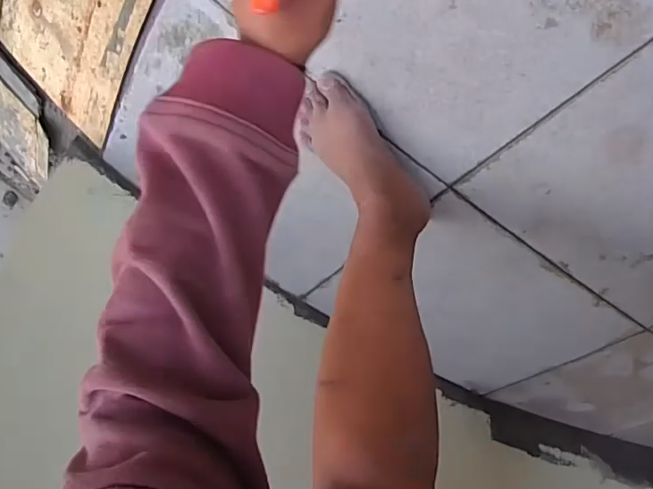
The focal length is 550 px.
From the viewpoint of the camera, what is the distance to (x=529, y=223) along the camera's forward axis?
0.627 metres

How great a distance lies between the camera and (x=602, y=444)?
3.640 ft

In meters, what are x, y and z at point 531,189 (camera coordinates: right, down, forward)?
(0.233, -0.062, 0.590)

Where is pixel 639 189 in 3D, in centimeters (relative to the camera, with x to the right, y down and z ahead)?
(34.7, -5.7, 53.9)

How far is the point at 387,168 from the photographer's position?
1.905ft

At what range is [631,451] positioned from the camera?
44.65 inches

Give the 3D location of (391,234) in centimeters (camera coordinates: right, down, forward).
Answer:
(6.6, -1.1, 55.4)

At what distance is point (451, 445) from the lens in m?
0.877

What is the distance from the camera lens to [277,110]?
29.0 cm

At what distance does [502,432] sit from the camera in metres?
0.993

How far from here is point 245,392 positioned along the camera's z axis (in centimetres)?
27.0

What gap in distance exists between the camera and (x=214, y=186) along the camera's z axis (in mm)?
274
